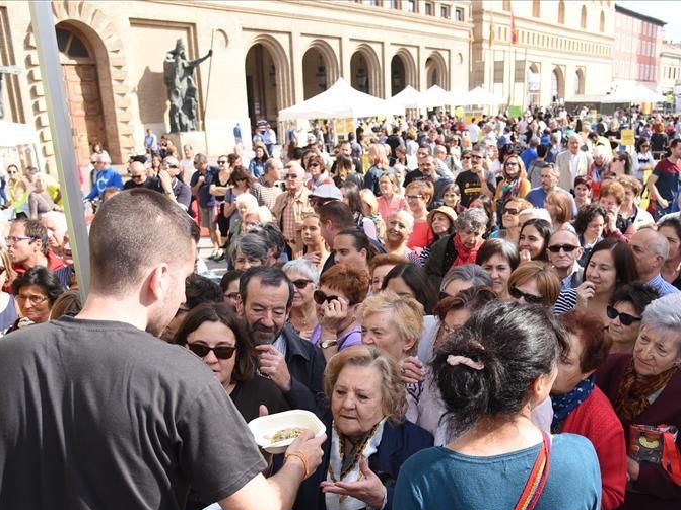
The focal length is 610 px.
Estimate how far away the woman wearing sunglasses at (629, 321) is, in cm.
329.7
